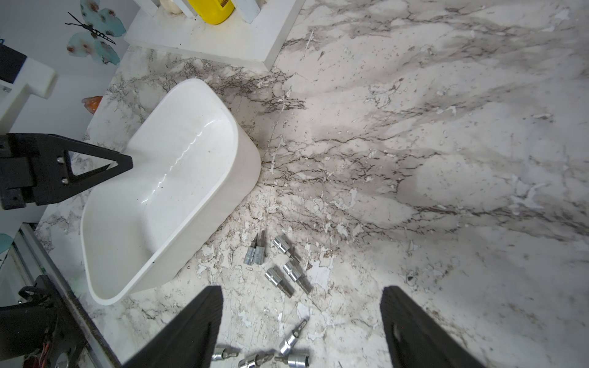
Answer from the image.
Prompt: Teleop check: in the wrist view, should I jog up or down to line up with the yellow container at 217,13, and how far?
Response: 16 centimetres up.

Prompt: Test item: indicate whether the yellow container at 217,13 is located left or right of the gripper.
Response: Left.

